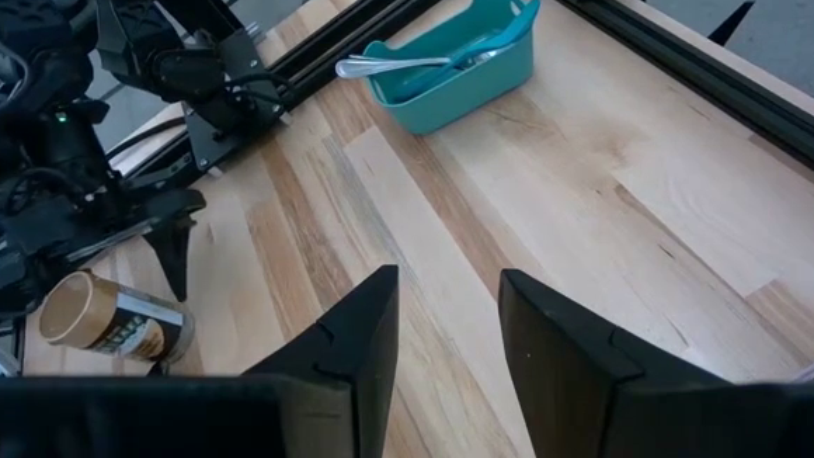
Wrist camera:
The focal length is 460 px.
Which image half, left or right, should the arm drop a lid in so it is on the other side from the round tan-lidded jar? Right
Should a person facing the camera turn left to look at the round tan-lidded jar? No
